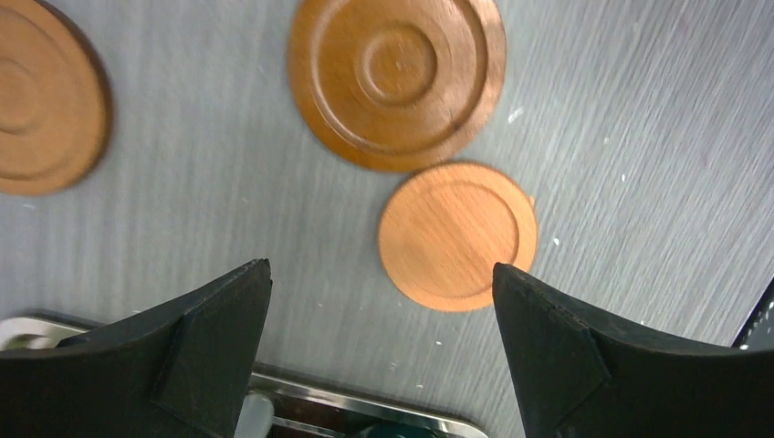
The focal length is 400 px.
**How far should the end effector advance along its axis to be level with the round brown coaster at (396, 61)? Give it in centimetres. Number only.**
10.9

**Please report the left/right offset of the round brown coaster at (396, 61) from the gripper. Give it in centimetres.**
right by 0.8

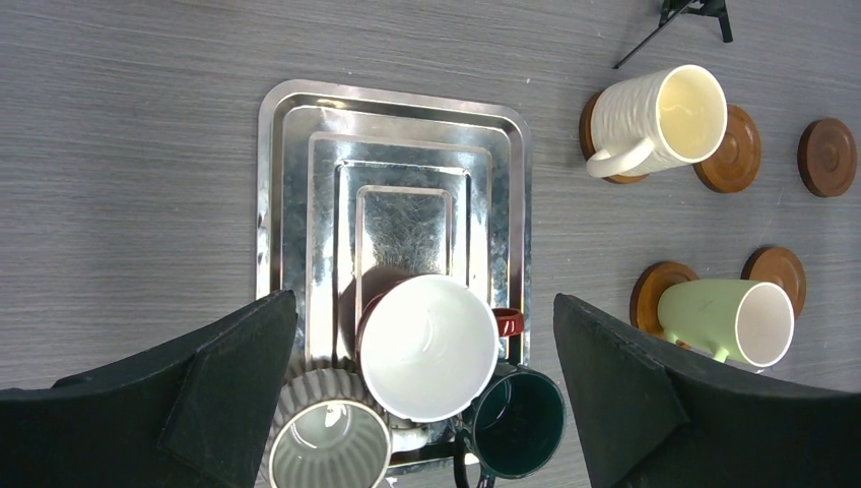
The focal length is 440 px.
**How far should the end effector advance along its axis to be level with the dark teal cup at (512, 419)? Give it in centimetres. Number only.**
6.1

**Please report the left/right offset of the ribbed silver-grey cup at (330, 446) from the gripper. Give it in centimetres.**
left by 8.2

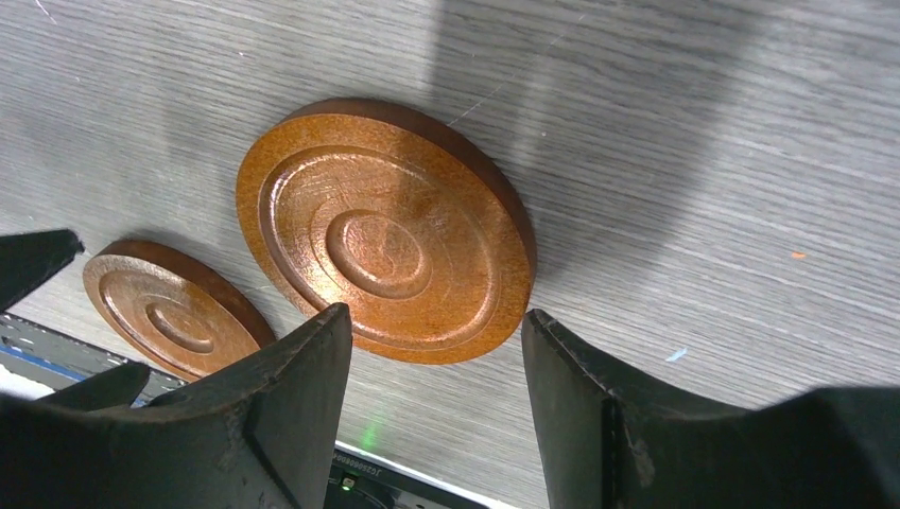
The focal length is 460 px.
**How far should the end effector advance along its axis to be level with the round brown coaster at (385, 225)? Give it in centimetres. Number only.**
2.6

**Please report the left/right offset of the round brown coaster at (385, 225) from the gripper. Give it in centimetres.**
left by 1.7

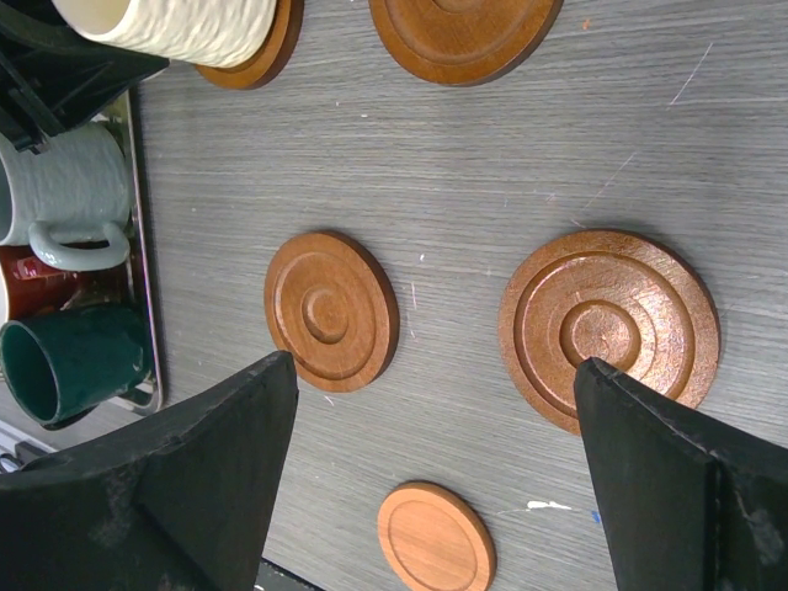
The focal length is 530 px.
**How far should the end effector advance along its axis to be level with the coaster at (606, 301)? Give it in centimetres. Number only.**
8.7

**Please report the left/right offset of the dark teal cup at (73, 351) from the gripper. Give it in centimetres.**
left by 29.5

